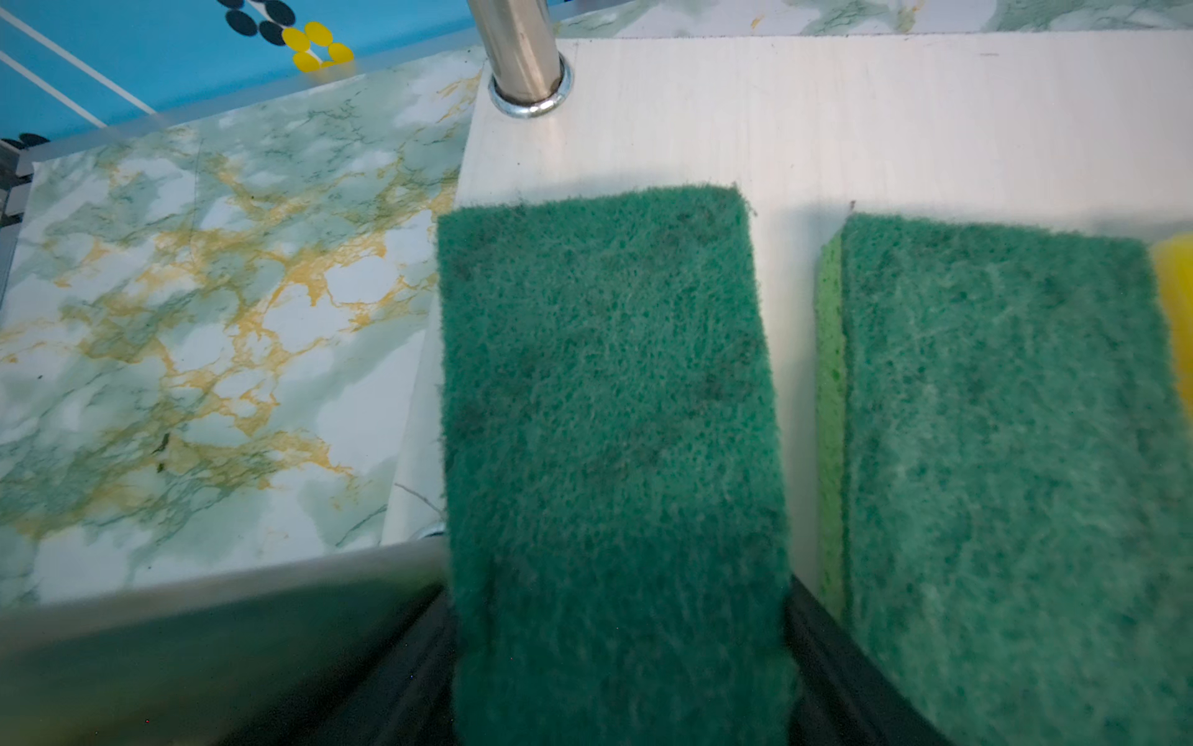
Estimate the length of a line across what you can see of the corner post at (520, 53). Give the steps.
True size ≈ 2.3 cm
Opposite edges: (490, 61), (556, 45)
Apparent size = √((556 - 490)² + (61 - 45)²) = 68 px
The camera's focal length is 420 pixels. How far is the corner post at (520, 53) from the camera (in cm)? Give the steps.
Distance = focal length × true size / apparent size = 420 × 2.3 / 68 = 14.2 cm
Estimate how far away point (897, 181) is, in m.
0.13
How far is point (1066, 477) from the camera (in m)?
0.09
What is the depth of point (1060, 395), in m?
0.09
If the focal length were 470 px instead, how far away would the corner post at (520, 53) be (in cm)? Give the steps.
Distance = focal length × true size / apparent size = 470 × 2.3 / 68 = 15.9 cm
